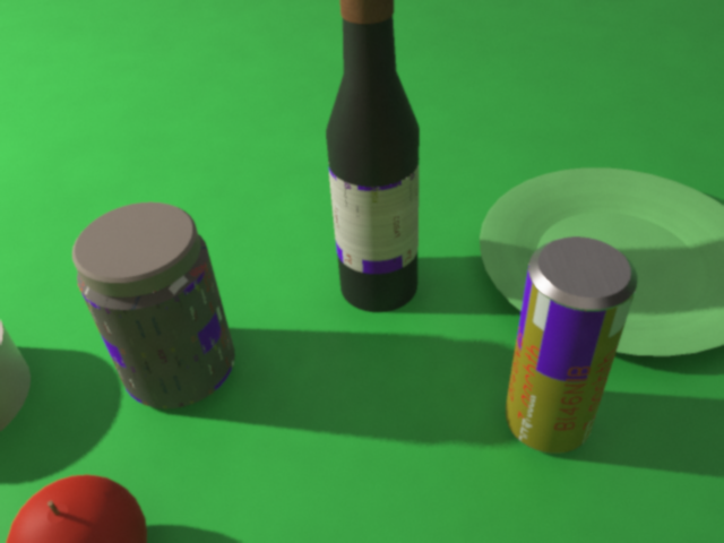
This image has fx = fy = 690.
Of the plate @ [639, 226] and the can @ [567, 341], the one with the larger depth is the plate.
The camera sees the bottle @ [373, 165] at a depth of 0.423 m.
Measured from the camera, the spot at [119, 321] is 0.394 m away.
By my estimate, the jar @ [155, 303] is 0.388 m from the camera.
The camera is separated from the spot at [257, 456] by 0.428 m.
